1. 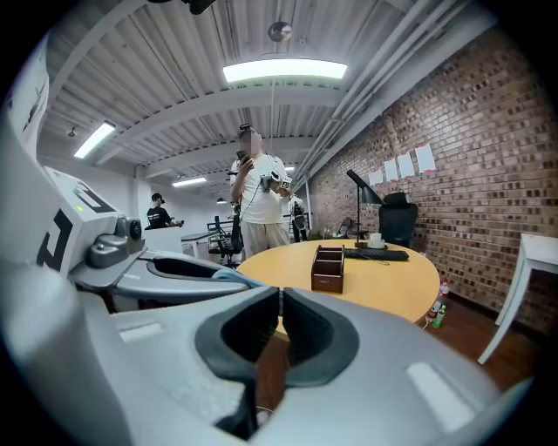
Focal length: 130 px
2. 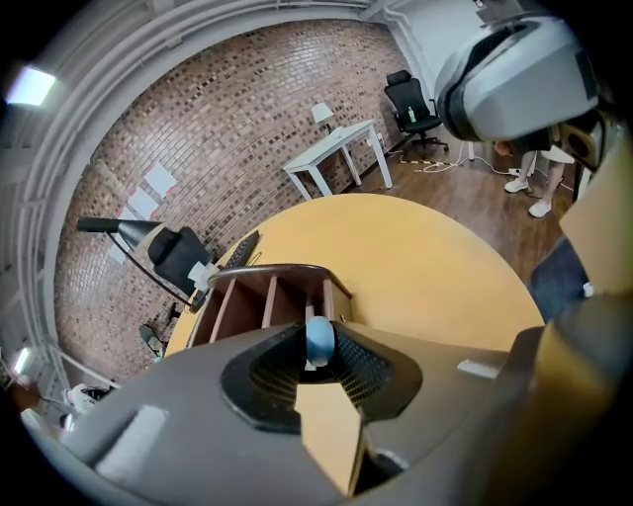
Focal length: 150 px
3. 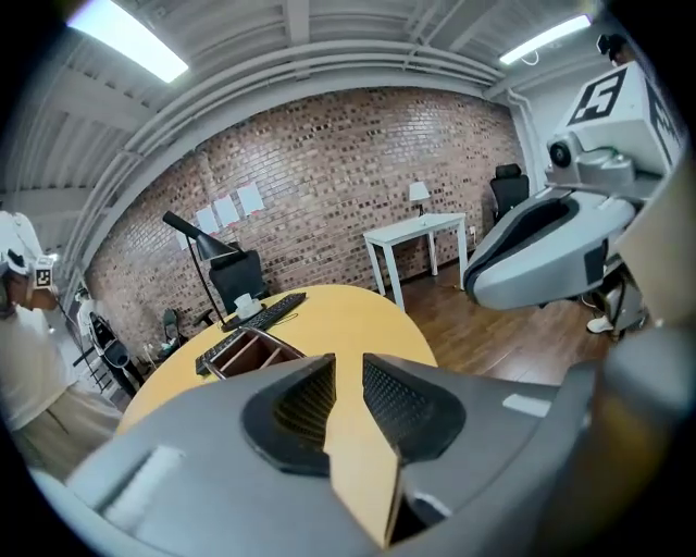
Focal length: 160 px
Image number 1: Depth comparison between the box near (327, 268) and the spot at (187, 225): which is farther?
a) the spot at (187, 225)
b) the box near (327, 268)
a)
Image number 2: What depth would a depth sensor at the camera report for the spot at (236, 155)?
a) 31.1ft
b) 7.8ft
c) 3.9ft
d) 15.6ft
c)
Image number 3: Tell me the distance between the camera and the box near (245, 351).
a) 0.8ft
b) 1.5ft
a)
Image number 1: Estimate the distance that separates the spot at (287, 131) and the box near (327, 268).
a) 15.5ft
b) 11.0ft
b)
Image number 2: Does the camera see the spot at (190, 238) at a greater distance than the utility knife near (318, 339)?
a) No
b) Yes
b)
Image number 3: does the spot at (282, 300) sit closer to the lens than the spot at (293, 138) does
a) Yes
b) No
a)
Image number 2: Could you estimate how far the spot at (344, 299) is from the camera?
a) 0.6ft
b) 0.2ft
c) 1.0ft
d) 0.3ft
a)
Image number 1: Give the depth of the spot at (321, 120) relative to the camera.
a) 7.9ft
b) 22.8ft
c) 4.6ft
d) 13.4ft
a)
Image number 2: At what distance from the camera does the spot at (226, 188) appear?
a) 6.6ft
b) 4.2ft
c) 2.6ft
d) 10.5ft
b)
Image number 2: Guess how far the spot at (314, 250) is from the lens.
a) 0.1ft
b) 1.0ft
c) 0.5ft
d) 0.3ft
b)
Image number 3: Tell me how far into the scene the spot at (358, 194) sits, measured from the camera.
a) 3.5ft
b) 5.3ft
b)
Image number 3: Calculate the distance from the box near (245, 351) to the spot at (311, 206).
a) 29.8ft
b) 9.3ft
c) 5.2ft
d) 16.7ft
c)
